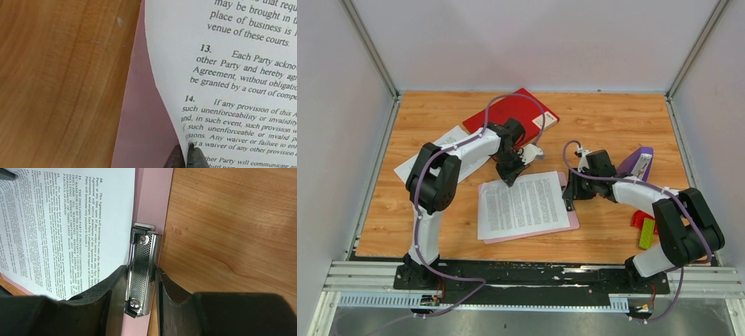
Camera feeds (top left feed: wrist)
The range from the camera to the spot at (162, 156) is 157 millimetres.
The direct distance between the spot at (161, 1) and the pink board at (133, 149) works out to 66 millimetres.
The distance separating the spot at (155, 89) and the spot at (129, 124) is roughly 20 millimetres.
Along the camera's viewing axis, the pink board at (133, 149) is 153 millimetres out.
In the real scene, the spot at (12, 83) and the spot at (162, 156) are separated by 69 millimetres, point to point.
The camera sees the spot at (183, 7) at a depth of 124 millimetres.
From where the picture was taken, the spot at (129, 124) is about 147 millimetres away.
